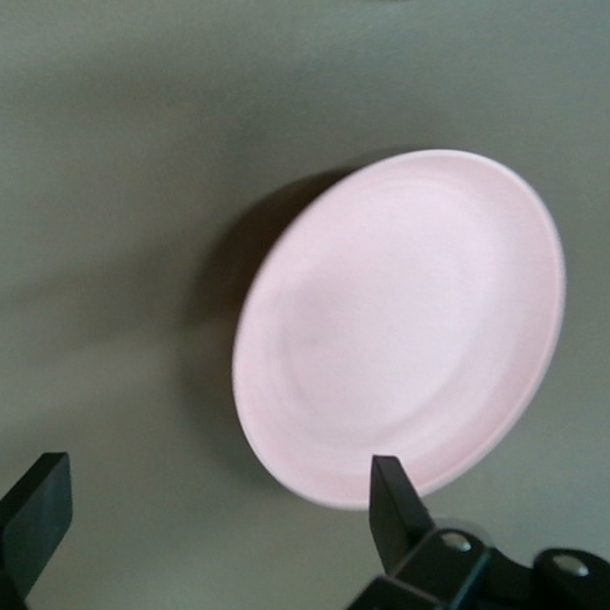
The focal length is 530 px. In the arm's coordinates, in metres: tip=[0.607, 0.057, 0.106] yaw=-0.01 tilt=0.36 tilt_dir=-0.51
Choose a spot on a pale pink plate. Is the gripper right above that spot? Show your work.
Pale pink plate: at (400, 321)
Where the gripper would land: (164, 363)
Error right in the picture: about 0.134 m
Error up in the picture: about 0.006 m
Picture right, in the arm's axes = (cos(yaw), sin(yaw)) = (cos(-0.01), sin(-0.01)) = (1.000, -0.010)
Picture up, in the arm's axes = (-sin(yaw), cos(yaw)) = (0.010, 1.000)
Move = error right * picture right + error up * picture up = 0.134 * (1.000, -0.010) + 0.006 * (0.010, 1.000) = (0.134, 0.005) m
New position = tip + move = (0.607, 0.057) + (0.134, 0.005) = (0.741, 0.062) m
Length of the move = sqrt(0.134^2 + 0.005^2) = 0.134 m
Lined up (within 0.02 m)? 0.134 >= 0.02, so no
